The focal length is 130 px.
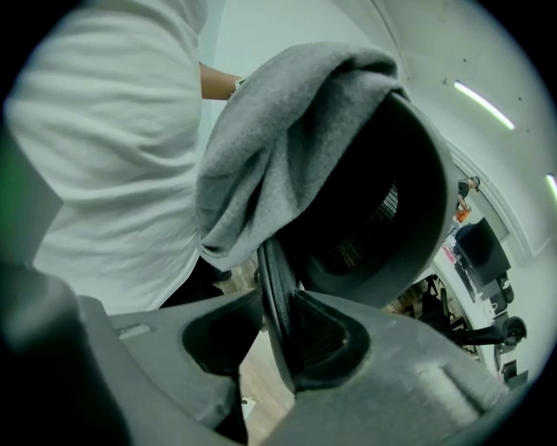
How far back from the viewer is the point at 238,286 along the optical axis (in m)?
1.05

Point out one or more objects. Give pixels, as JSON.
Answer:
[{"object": "cloth", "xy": [279, 131]}]
